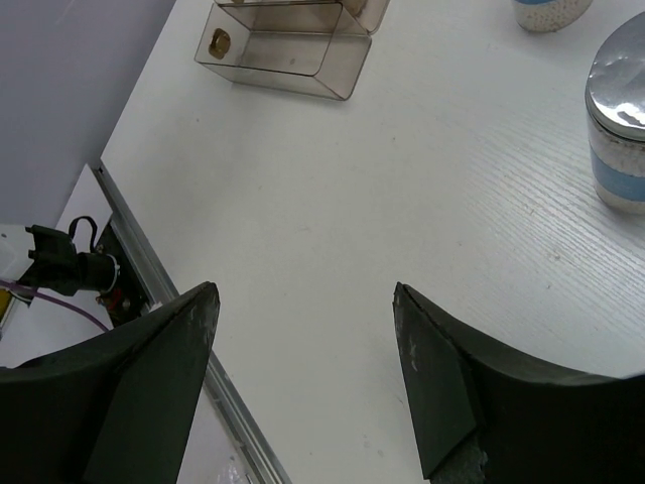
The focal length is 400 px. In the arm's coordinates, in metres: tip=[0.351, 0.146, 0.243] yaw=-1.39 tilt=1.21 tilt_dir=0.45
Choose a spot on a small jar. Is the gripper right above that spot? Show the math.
Small jar: at (538, 15)
Spot straight below the gripper: (471, 320)
Error right in the image ≈ 0.082 m
Error up in the image ≈ 0.236 m
Image right, in the arm's axes = (cos(yaw), sin(yaw)) = (cos(-1.39), sin(-1.39)) = (0.180, -0.984)
Image up, in the arm's axes = (-sin(yaw), cos(yaw)) = (0.984, 0.180)
Move = error right × image right + error up × image up = 0.082 × (0.180, -0.984) + 0.236 × (0.984, 0.180) = (0.247, -0.038) m
New position = tip + move = (0.351, 0.146) + (0.247, -0.038) = (0.598, 0.108) m
Length of the move = √(0.247² + (-0.038)²) = 0.250 m
Lined up (within 0.02 m)? 0.250 ≥ 0.02, so no
